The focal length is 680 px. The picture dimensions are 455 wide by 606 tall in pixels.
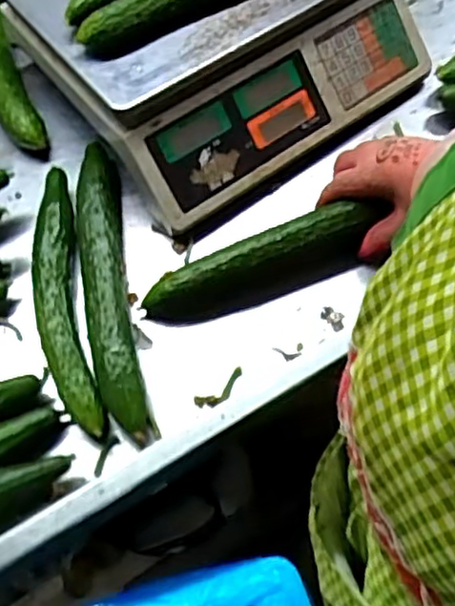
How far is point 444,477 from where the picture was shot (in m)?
0.235

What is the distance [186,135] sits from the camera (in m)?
0.582

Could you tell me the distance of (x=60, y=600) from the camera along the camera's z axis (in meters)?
0.797

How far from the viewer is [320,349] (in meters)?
0.552

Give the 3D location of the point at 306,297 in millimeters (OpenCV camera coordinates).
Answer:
(68, -6, 582)

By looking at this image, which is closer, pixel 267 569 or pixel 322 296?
pixel 267 569

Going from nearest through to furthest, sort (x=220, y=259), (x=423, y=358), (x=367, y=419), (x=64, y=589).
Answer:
(x=423, y=358)
(x=367, y=419)
(x=220, y=259)
(x=64, y=589)

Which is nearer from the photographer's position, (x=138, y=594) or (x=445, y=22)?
(x=138, y=594)

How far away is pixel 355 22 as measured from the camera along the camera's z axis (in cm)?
62.7

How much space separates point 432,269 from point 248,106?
0.383 meters

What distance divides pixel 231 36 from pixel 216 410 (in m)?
0.320

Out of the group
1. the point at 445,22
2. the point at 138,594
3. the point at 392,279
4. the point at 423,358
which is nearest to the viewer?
the point at 423,358

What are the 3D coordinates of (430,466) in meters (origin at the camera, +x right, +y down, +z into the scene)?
(0.070, 0.056, 0.241)

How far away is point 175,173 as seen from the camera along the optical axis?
1.915 ft

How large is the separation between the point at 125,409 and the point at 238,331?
116 millimetres

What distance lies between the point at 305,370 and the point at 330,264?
4.04 inches

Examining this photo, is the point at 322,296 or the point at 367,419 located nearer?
the point at 367,419

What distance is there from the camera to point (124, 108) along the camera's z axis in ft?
1.805

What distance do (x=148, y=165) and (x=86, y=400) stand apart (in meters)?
0.203

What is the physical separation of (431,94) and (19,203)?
1.386ft

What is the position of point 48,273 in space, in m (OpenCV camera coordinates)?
(-0.150, -0.025, 0.561)

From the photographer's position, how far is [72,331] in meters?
0.544

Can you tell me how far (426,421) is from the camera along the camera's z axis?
0.236 meters
